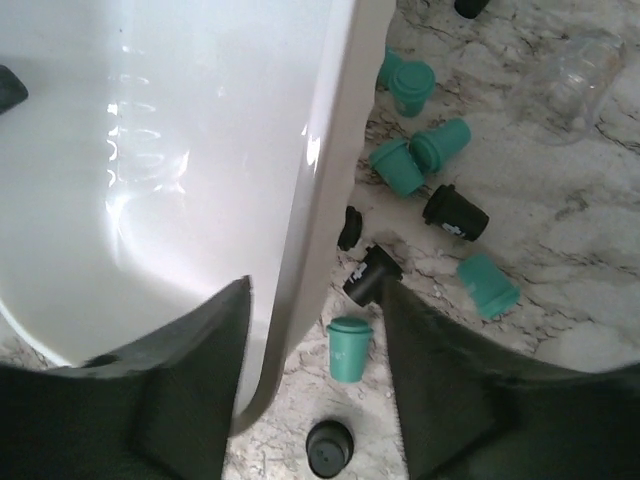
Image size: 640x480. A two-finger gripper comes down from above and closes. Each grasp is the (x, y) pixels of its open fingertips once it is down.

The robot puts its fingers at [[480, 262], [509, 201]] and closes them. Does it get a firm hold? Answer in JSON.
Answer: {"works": false, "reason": "slips"}

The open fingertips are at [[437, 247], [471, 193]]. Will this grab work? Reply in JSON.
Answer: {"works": true}

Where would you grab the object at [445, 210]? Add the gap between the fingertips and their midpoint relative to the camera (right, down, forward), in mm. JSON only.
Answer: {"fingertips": [[441, 246], [467, 185]], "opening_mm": 55, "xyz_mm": [106, -21, 314]}

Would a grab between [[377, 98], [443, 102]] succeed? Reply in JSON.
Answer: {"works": true}

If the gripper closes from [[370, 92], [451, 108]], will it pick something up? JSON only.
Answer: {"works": true}

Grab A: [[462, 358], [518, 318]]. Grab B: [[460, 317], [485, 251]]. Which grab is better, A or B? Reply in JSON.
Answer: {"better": "B", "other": "misses"}

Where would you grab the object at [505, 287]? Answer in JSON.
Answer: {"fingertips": [[453, 301], [512, 269]]}

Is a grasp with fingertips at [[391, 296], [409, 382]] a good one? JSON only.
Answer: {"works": false, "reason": "misses"}

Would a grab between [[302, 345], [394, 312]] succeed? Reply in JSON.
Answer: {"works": true}

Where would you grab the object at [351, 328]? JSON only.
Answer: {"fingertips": [[318, 348], [383, 347]]}

